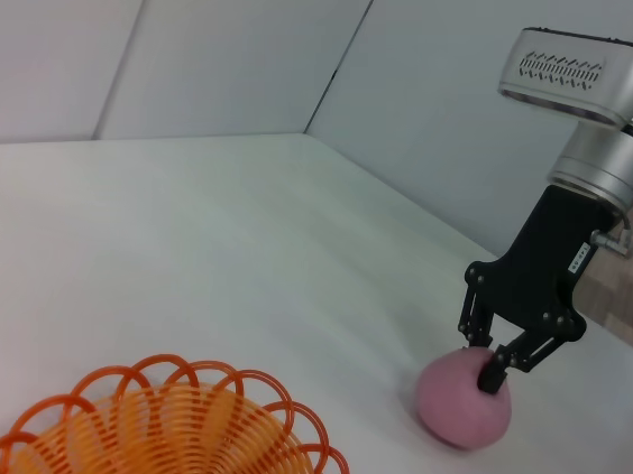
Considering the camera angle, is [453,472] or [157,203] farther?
[157,203]

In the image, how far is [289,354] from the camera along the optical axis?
17.56 inches

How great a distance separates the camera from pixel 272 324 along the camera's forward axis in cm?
46.7

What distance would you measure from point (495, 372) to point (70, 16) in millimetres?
377

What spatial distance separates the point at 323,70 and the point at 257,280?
1.354 feet

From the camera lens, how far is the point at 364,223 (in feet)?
2.348

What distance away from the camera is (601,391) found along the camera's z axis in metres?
0.634

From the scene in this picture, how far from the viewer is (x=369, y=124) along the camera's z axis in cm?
87.4

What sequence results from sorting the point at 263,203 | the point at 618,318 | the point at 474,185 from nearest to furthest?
the point at 263,203 → the point at 474,185 → the point at 618,318

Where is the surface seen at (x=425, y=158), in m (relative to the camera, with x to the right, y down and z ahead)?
(0.136, -0.098, 0.851)

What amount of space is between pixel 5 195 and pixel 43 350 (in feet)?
0.482

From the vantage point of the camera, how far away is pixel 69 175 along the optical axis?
508 millimetres

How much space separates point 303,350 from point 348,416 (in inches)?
2.30

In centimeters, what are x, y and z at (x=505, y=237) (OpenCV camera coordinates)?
(22.8, 0.0, 83.0)

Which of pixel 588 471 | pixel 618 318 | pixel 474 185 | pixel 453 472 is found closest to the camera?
pixel 453 472

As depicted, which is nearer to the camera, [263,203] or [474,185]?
[263,203]

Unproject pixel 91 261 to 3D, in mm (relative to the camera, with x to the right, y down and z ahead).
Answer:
(-141, 16, 430)

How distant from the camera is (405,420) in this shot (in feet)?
1.461

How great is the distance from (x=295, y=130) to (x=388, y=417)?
0.507 m

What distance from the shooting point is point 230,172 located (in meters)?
0.663

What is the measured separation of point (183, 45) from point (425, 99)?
34.3cm

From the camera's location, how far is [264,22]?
680 millimetres

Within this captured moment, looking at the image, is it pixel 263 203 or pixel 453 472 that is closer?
pixel 453 472
